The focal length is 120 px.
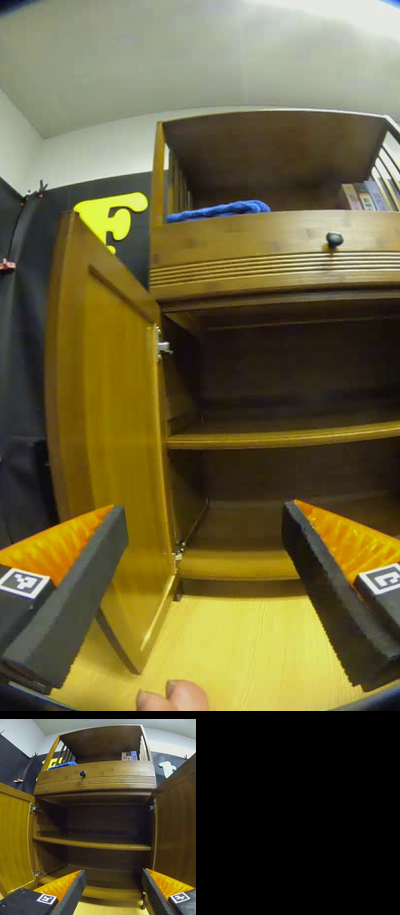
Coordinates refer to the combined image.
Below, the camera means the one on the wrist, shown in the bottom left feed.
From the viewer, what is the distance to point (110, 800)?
1.822 ft

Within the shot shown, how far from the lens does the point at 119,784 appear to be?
407 millimetres

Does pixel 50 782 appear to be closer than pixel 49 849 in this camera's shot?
Yes

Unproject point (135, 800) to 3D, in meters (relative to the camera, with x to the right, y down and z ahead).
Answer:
(0.171, -0.091, 0.511)

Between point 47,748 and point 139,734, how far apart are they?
4.223ft

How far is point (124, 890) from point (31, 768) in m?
1.499

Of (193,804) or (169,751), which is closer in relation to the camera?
(193,804)

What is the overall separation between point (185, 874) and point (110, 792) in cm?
38.2

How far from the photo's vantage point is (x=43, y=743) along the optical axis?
133.6 centimetres

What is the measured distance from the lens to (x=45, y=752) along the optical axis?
1.178m

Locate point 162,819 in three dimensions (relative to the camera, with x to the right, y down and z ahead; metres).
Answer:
(0.188, 0.008, 0.297)

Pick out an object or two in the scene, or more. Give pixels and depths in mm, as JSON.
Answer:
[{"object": "shoe cabinet", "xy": [97, 779], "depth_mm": 436}]

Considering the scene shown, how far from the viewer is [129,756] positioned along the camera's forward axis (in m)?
0.655

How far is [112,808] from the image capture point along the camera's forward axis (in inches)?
29.90

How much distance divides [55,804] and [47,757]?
1.142 feet

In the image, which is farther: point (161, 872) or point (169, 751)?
point (169, 751)

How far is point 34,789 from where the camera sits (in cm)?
101.6

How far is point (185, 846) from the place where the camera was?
0.564 ft
